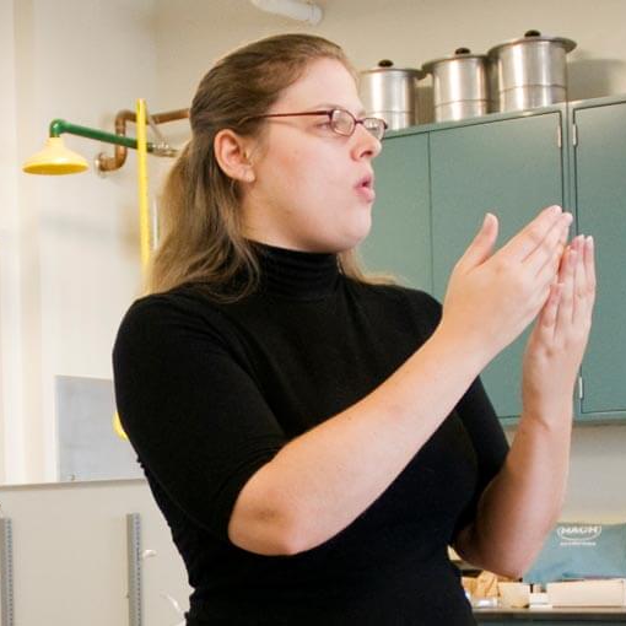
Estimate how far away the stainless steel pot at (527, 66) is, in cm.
577.3
